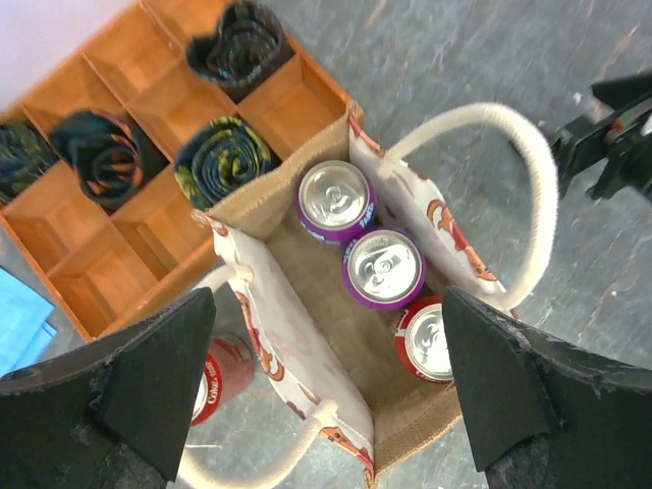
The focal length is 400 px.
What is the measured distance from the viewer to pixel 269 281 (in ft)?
1.128

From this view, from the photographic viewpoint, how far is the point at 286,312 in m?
0.354

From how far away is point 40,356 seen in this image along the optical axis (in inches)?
16.58

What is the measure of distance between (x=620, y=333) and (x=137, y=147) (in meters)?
0.494

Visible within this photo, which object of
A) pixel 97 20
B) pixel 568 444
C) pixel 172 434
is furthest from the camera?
pixel 97 20

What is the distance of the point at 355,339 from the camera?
1.297ft

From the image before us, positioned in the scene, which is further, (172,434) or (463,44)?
(463,44)

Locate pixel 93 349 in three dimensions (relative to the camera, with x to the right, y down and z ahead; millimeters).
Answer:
(-54, 24, 89)

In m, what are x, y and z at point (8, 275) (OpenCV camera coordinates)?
(-0.357, 0.035, 0.433)

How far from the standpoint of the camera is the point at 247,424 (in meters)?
0.397

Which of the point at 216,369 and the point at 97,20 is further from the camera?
the point at 97,20

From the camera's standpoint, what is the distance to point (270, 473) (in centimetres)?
20.4

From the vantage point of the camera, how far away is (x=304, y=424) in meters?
0.245

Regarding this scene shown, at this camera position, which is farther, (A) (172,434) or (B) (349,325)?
(B) (349,325)

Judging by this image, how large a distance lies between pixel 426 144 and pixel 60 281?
1.311 ft

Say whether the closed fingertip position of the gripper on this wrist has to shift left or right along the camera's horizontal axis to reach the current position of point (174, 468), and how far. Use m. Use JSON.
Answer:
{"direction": "left", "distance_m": 0.042}

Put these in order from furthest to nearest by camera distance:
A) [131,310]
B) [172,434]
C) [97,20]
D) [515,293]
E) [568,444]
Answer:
[97,20], [131,310], [515,293], [172,434], [568,444]

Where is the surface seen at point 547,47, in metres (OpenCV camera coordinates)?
(0.232, -0.212, 0.424)

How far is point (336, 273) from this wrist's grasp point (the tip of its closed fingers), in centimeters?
25.7

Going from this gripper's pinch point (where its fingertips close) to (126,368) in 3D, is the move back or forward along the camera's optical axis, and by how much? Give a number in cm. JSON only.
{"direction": "back", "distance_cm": 6.3}

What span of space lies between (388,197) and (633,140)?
16.9 cm

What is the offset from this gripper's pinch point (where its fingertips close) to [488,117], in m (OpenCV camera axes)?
(0.074, -0.077, 0.032)

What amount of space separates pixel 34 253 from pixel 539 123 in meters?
0.534

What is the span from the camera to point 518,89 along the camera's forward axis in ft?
1.381

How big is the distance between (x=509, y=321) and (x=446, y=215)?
0.162 meters

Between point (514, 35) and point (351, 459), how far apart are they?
1.560ft

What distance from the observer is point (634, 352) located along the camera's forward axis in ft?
1.236
